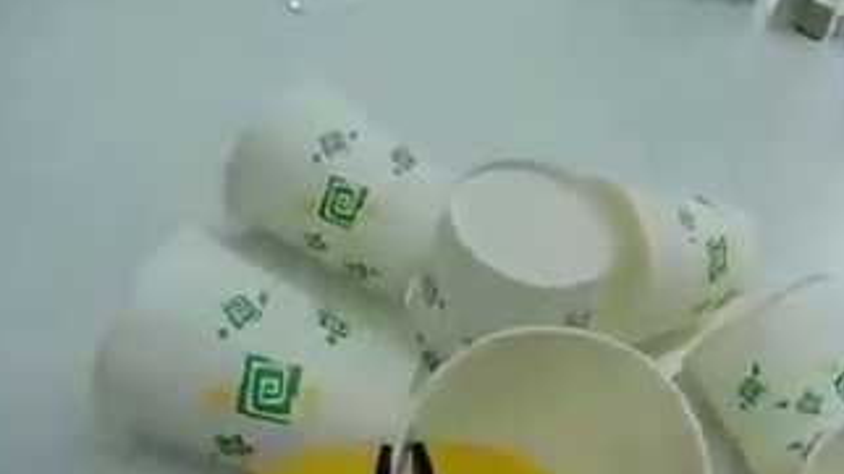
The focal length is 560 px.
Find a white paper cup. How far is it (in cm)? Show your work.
Location: (326, 182)
Edges: (304, 250), (371, 122)
Span in the image = sqrt((371 - 304)^2 + (250 - 122)^2) = 144 px
Actual span: about 5.6 cm
Depth = focal length * actual span / span in the image = 560 * 5.6 / 144 = 21.8 cm
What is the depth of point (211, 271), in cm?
15.5
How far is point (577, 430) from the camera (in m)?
0.123
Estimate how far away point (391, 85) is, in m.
0.361
